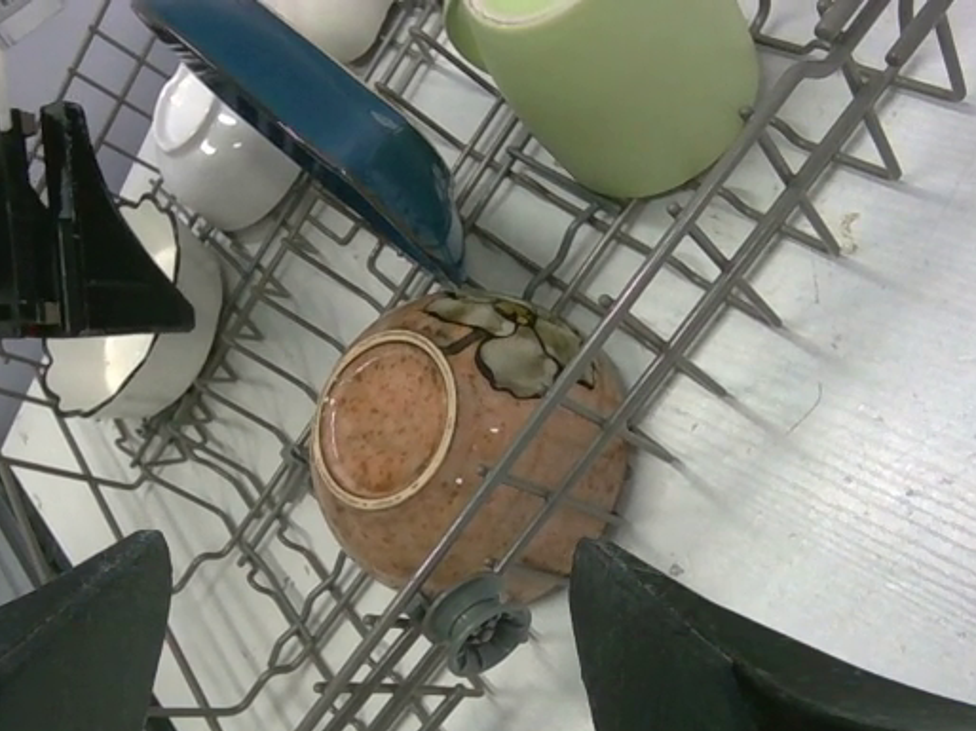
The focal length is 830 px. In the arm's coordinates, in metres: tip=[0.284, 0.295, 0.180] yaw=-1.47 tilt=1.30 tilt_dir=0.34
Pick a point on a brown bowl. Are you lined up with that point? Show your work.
Brown bowl: pixel (469, 456)
Spot straight below the gripper: (716, 637)
Error right in the image ≈ -0.049 m
Error up in the image ≈ 0.056 m
Image right, in the arm's axes = (cos(yaw), sin(yaw)) = (cos(-1.47), sin(-1.47)) = (0.101, -0.995)
Image up, in the arm's axes = (-sin(yaw), cos(yaw)) = (0.995, 0.101)
Move = error right * image right + error up * image up = -0.049 * (0.101, -0.995) + 0.056 * (0.995, 0.101) = (0.051, 0.054) m
Target = tip + move = (0.284, 0.295) + (0.051, 0.054) = (0.335, 0.349) m
Length of the move = sqrt(0.051^2 + 0.054^2) = 0.074 m
Lined up (within 0.02 m)? 0.074 >= 0.02, so no
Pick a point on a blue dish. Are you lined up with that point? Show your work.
Blue dish: pixel (318, 114)
Spot straight below the gripper: (716, 637)
Error right in the image ≈ -0.059 m
Error up in the image ≈ 0.160 m
Image right, in the arm's axes = (cos(yaw), sin(yaw)) = (cos(-1.47), sin(-1.47)) = (0.101, -0.995)
Image up, in the arm's axes = (-sin(yaw), cos(yaw)) = (0.995, 0.101)
Move = error right * image right + error up * image up = -0.059 * (0.101, -0.995) + 0.160 * (0.995, 0.101) = (0.153, 0.075) m
Target = tip + move = (0.284, 0.295) + (0.153, 0.075) = (0.437, 0.370) m
Length of the move = sqrt(0.153^2 + 0.075^2) = 0.170 m
Lined up (within 0.02 m)? 0.170 >= 0.02, so no
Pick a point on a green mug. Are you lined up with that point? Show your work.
Green mug: pixel (612, 67)
Spot straight below the gripper: (716, 637)
Error right in the image ≈ 0.019 m, after correcting for the viewing angle (in raw pixels, the point is left of the landing spot)
Error up in the image ≈ 0.169 m
Image right, in the arm's axes = (cos(yaw), sin(yaw)) = (cos(-1.47), sin(-1.47)) = (0.101, -0.995)
Image up, in the arm's axes = (-sin(yaw), cos(yaw)) = (0.995, 0.101)
Move = error right * image right + error up * image up = 0.019 * (0.101, -0.995) + 0.169 * (0.995, 0.101) = (0.170, -0.002) m
Target = tip + move = (0.284, 0.295) + (0.170, -0.002) = (0.454, 0.293) m
Length of the move = sqrt(0.170^2 + (-0.002)^2) = 0.170 m
Lined up (within 0.02 m)? 0.170 >= 0.02, so no
